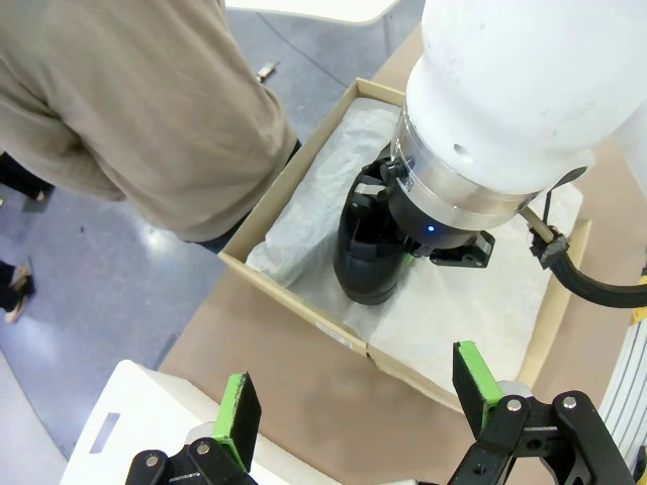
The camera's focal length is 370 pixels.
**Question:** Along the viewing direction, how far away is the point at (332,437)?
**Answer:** 44.7 cm

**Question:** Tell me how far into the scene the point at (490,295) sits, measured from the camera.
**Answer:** 41.7 cm

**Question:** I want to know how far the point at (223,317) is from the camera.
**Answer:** 53.5 cm

